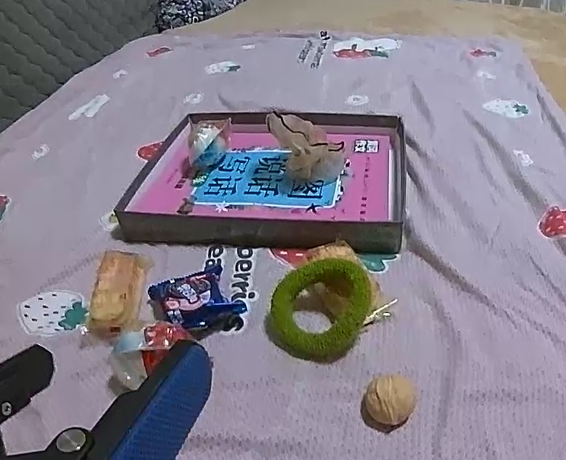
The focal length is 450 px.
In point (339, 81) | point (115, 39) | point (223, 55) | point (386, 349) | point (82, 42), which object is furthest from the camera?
point (115, 39)

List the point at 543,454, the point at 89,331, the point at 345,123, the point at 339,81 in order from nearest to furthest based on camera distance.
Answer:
the point at 543,454, the point at 89,331, the point at 345,123, the point at 339,81

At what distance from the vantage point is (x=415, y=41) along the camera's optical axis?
912 mm

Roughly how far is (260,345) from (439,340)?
0.136 metres

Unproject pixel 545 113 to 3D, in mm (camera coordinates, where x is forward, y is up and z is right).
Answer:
(606, 189, 411)

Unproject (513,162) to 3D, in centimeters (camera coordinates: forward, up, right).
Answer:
(49.2, 8.3, 28.0)

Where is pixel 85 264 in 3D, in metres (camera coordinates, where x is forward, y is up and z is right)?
(0.438, -0.036, -0.211)

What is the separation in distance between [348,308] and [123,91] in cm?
68.0

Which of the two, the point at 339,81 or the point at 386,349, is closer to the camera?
the point at 386,349

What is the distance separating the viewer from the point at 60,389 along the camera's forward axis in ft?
1.027

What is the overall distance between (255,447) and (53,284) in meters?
0.273

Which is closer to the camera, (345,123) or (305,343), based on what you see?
(305,343)

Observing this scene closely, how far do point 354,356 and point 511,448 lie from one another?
13.0 centimetres

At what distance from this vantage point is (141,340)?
0.952ft

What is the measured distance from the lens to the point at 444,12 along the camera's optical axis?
1245 mm

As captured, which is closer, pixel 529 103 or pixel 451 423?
pixel 451 423

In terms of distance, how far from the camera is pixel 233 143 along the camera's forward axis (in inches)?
24.05

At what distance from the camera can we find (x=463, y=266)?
38.0 centimetres

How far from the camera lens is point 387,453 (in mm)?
252

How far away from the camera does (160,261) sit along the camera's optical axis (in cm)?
44.1

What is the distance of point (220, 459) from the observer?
259mm

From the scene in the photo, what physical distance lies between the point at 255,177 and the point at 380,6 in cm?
109.7
